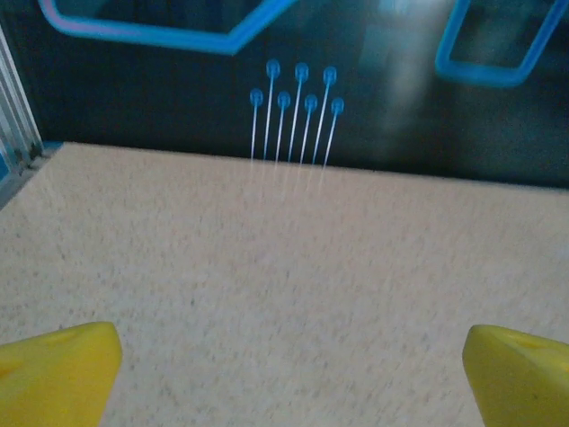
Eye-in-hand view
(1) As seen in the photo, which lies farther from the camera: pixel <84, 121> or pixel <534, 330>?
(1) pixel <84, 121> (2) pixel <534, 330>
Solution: 1
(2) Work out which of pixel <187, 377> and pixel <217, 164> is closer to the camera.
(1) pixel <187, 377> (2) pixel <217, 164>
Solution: 1
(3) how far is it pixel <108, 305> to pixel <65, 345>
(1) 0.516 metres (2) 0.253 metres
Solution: 2
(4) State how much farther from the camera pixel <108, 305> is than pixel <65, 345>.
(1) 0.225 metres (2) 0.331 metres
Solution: 1
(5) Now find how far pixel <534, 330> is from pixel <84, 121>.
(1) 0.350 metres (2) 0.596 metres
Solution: 2
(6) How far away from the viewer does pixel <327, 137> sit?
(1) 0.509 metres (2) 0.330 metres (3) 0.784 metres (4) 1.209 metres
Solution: 1
